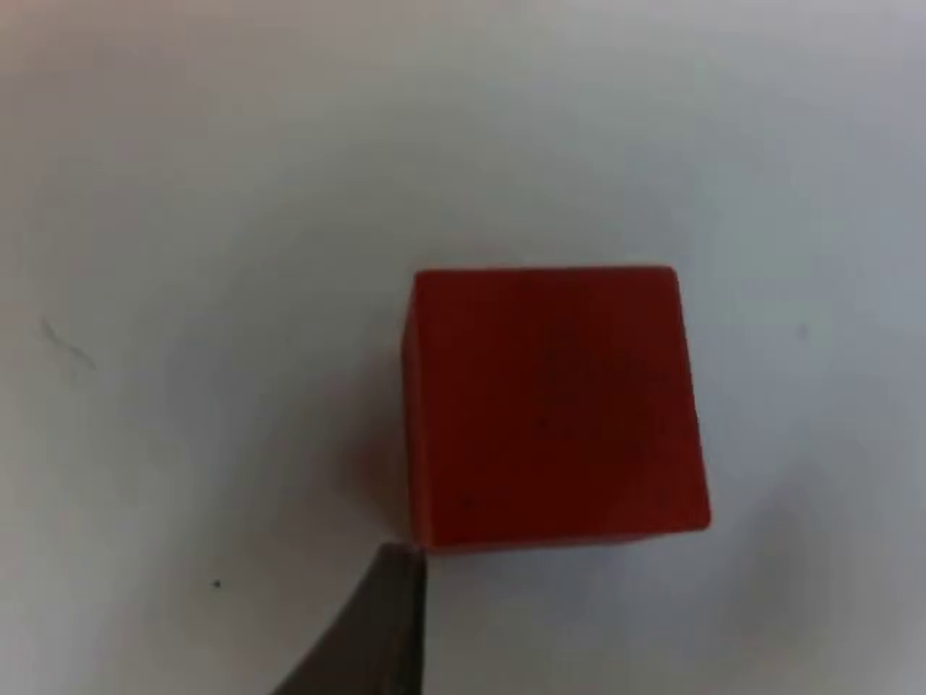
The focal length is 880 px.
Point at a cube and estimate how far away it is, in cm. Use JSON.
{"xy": [551, 419], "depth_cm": 14.8}
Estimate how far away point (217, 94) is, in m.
0.215
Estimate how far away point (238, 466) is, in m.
0.192
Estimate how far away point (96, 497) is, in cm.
18.7
